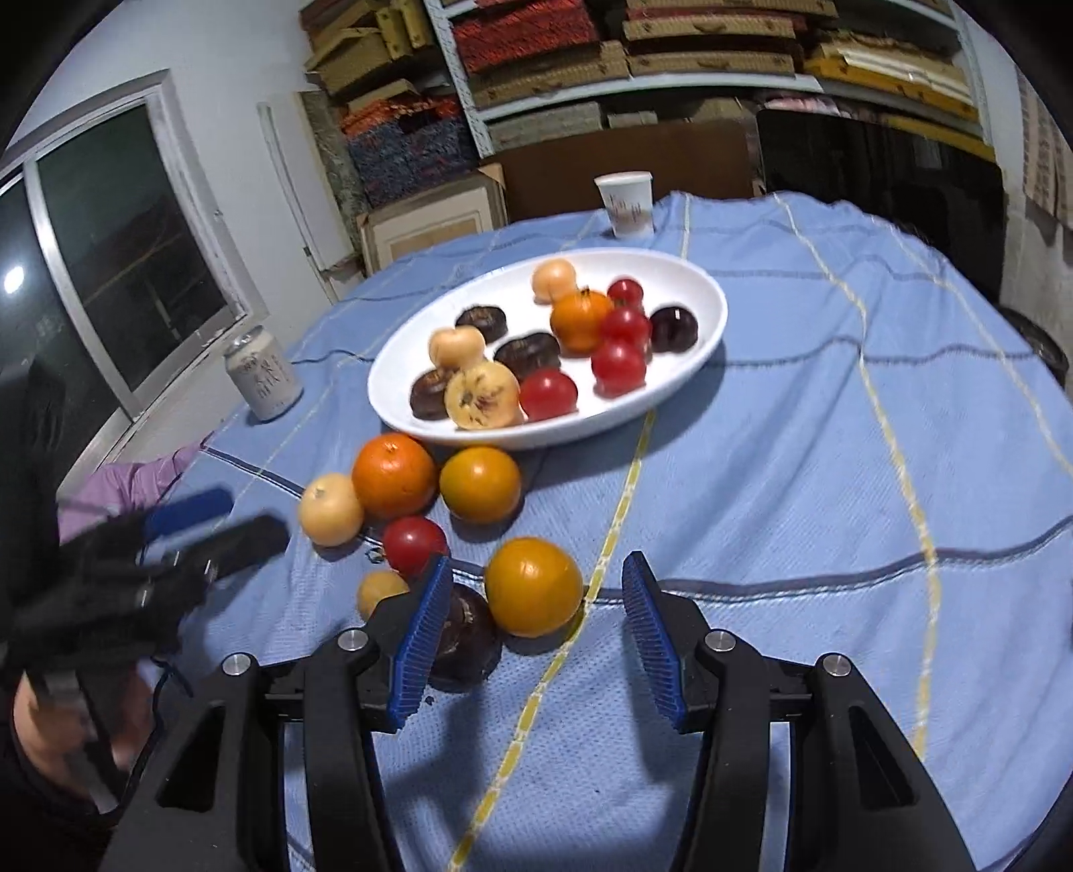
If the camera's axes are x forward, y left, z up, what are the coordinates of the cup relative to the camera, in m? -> (0.433, -0.108, 0.313)
